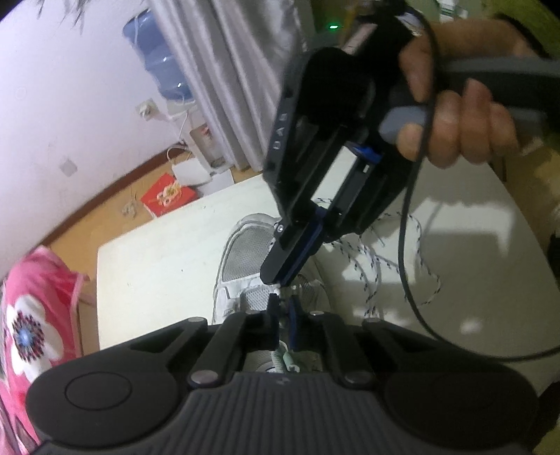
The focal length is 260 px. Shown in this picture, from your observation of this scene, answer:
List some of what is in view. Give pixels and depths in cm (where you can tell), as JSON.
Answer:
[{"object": "red box", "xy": [166, 194], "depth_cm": 105.9}, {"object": "loose lace", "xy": [368, 259]}, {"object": "water bottle", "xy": [158, 74]}, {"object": "sneaker", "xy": [242, 252]}]

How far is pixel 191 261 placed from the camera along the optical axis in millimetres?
278

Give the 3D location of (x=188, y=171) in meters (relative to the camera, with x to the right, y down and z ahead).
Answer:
(-0.425, -0.300, 1.114)

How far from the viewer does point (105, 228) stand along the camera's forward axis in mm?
1151

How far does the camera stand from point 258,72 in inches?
21.70

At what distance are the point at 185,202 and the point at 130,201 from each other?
42.9 centimetres

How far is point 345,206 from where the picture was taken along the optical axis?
18.0 centimetres

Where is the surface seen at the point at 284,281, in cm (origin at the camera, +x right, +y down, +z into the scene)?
(0.2, 3.2, 18.9)

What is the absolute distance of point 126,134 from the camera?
1.00m

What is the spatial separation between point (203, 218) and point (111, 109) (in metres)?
1.02

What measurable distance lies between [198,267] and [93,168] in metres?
1.23

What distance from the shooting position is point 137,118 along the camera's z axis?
38.15 inches

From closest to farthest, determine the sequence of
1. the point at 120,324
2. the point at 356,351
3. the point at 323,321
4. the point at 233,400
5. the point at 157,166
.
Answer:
the point at 233,400 < the point at 356,351 < the point at 323,321 < the point at 120,324 < the point at 157,166

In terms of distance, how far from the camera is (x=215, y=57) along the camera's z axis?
561mm

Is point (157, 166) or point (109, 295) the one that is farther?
point (157, 166)

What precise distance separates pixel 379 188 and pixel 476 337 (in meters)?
0.18

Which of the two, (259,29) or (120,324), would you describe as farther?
(259,29)

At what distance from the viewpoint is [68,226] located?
121.1 cm
